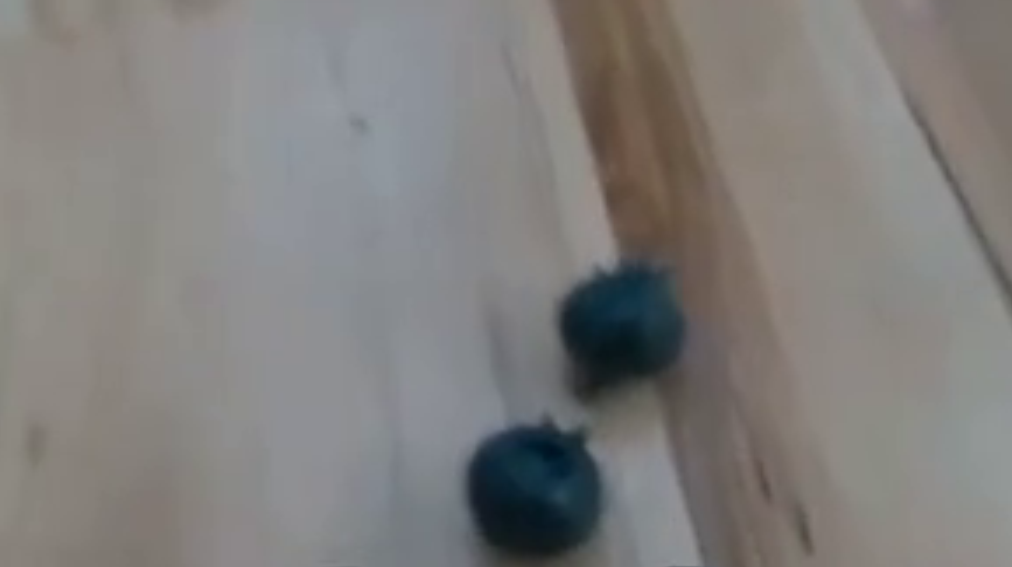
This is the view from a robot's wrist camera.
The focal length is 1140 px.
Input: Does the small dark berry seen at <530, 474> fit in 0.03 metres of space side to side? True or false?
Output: true
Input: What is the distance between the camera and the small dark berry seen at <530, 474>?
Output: The small dark berry seen at <530, 474> sits about 12.0 centimetres away.
